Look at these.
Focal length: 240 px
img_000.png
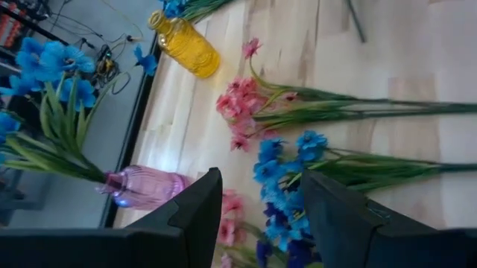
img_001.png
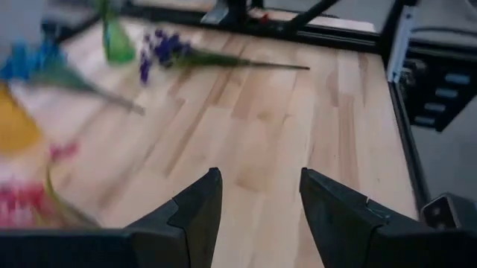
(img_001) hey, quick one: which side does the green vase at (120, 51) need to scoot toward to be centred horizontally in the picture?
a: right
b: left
a

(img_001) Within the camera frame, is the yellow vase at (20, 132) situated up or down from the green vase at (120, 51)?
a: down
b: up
a

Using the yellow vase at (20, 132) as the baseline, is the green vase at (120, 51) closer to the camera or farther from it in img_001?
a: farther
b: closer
a

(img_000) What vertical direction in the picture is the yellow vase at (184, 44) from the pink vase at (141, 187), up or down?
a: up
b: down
a

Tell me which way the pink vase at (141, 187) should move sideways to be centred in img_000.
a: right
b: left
a

